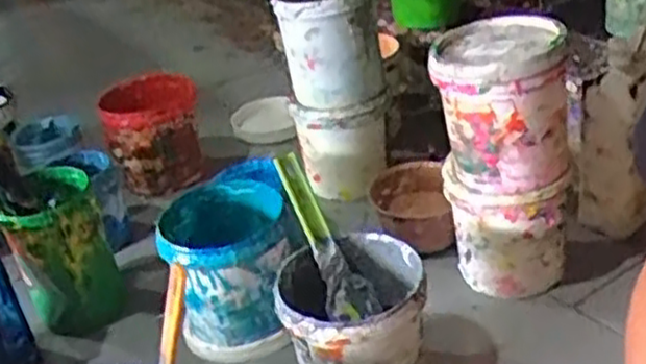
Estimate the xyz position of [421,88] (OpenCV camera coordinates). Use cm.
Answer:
(13.7, -13.1, 114.1)

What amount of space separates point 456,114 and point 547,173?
0.333 feet

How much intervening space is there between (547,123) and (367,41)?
10.98 inches

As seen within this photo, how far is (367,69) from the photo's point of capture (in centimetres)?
94.0

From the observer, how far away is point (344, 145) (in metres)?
0.982

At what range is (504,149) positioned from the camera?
725mm

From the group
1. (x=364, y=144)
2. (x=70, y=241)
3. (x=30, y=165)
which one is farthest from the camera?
(x=364, y=144)

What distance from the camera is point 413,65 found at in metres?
1.139

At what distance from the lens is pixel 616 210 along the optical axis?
2.777 feet

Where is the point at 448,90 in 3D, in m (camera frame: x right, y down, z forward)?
(0.110, -0.081, 0.719)

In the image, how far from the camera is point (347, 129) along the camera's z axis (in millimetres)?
968

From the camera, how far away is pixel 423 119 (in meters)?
1.157

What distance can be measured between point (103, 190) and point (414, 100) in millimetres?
475

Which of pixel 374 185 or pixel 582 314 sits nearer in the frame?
pixel 582 314

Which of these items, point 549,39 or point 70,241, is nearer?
point 549,39

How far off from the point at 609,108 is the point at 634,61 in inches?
2.04

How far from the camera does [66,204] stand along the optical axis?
0.840 metres

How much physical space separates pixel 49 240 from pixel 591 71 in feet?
1.876

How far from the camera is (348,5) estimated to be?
88.2 centimetres

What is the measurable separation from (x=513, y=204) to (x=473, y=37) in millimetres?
159

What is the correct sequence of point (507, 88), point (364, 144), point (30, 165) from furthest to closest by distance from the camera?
point (364, 144) > point (30, 165) > point (507, 88)

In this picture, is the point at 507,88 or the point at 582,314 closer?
the point at 507,88

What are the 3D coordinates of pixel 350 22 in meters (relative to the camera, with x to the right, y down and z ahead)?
(0.030, -0.172, 0.889)
